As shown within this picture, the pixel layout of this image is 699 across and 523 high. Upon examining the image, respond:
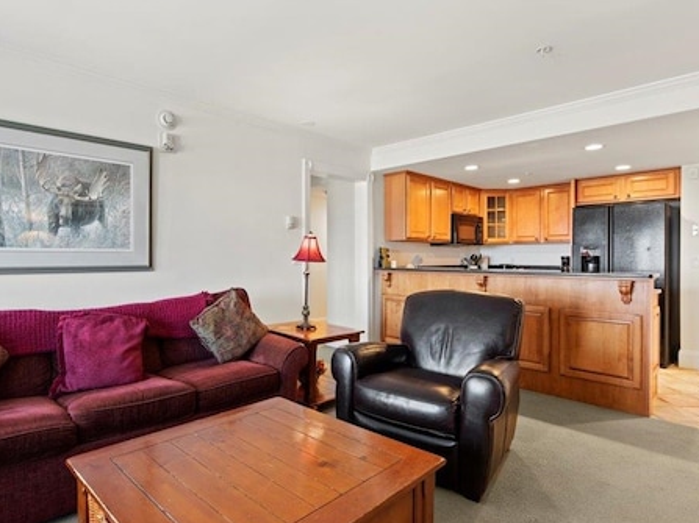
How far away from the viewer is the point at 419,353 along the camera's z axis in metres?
2.86

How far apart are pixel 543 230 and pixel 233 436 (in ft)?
17.3

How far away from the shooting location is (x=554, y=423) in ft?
10.2

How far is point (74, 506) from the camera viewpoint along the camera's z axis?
1.92 meters

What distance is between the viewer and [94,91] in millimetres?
2925

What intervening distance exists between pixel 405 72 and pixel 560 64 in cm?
94

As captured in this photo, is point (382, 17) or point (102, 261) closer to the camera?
point (382, 17)

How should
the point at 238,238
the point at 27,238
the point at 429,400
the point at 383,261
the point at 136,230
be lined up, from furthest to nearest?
the point at 383,261 > the point at 238,238 > the point at 136,230 > the point at 27,238 > the point at 429,400

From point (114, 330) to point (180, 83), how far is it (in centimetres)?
177

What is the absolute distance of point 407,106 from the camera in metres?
3.59

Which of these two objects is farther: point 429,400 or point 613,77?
point 613,77

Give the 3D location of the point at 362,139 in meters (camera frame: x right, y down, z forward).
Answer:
(0.12, -1.25, 4.58)

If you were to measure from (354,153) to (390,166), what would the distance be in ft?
1.36

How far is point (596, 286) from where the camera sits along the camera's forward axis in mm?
3482

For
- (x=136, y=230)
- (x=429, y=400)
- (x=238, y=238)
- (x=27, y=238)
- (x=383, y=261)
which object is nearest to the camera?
(x=429, y=400)

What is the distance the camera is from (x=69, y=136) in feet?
9.14

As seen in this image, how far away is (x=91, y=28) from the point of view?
2.36 m

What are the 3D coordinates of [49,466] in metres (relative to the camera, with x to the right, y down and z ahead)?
(-1.29, 0.88, 1.83)

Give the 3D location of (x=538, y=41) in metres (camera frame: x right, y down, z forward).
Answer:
(1.05, -1.22, 2.53)

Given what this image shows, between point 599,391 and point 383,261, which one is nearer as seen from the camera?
point 599,391

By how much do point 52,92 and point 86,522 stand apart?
2.53 m

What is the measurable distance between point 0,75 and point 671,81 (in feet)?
13.7

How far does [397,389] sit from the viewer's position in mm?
2347
